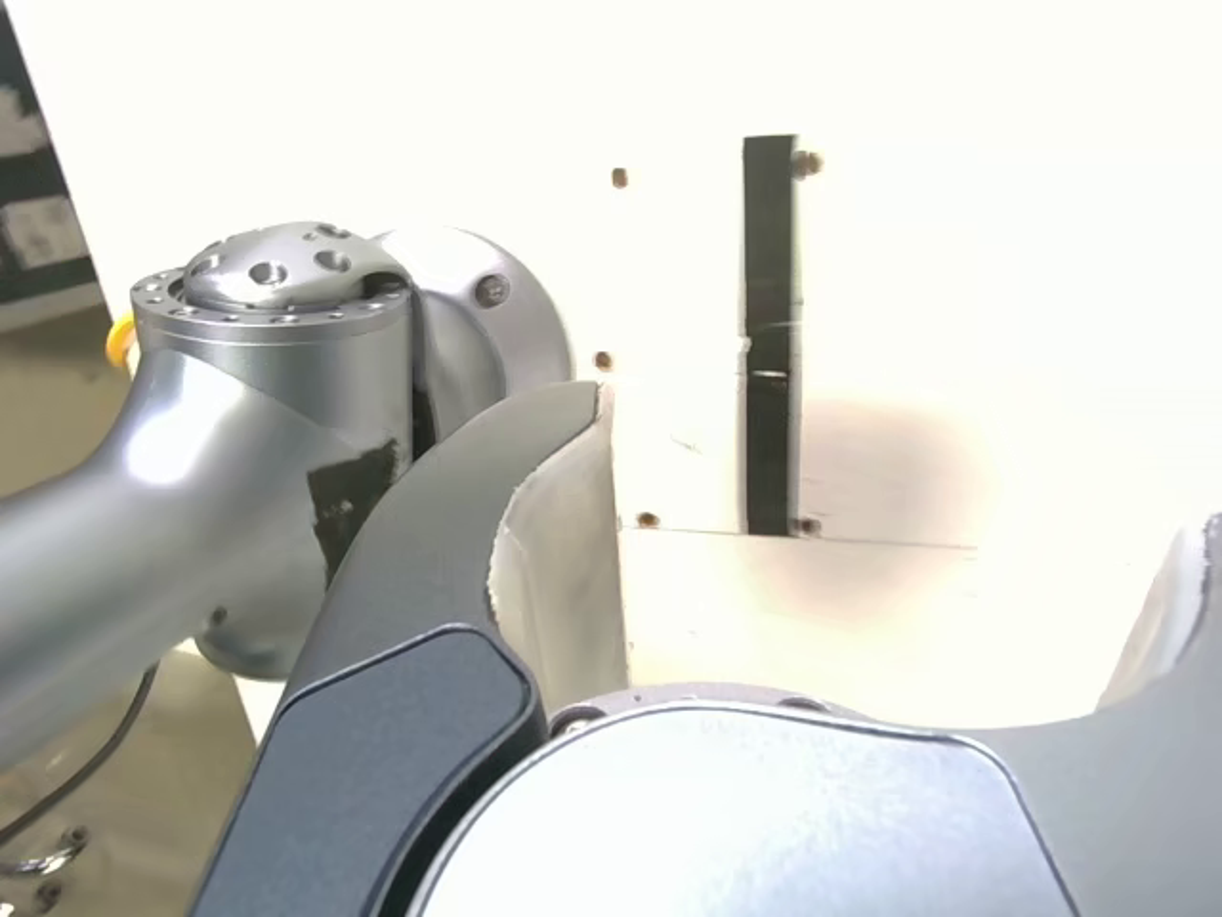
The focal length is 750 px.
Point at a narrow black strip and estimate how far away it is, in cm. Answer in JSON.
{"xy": [770, 316], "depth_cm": 26.6}
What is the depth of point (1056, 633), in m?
0.291
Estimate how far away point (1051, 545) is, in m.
0.277
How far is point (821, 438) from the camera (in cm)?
28.0
